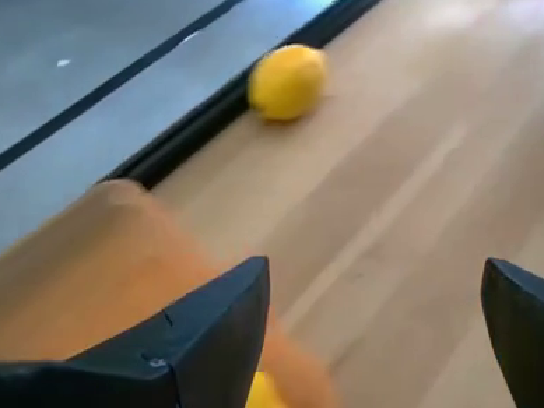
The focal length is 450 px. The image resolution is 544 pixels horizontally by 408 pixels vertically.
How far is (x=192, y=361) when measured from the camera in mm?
68

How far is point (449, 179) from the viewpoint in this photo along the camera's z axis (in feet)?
1.04

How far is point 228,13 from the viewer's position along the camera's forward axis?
194.6 centimetres

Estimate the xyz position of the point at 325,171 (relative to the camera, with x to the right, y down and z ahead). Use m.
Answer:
(0.041, -0.025, 0.341)

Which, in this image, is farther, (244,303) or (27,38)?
(27,38)

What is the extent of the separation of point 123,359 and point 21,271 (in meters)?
0.24

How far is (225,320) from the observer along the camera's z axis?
0.264 feet

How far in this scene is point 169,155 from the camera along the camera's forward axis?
1.174 feet

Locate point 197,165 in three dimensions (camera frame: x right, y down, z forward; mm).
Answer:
(-56, -30, 363)

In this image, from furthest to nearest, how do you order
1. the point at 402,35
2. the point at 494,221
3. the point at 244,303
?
the point at 402,35
the point at 494,221
the point at 244,303

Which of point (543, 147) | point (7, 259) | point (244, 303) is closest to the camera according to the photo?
point (244, 303)

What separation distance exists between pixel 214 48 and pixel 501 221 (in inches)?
66.63

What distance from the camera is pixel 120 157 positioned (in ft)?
5.12

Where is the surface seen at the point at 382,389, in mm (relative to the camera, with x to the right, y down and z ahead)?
(62, 104, 249)

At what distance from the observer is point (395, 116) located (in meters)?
0.36

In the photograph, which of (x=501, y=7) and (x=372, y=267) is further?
(x=501, y=7)

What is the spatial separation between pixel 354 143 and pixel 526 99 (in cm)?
15.0

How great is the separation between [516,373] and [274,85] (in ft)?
0.97

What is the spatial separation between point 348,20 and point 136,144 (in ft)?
4.13

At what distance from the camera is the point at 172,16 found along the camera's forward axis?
1980 mm

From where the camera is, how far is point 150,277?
31.5cm

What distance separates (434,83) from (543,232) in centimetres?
16.0

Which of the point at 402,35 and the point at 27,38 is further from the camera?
the point at 27,38
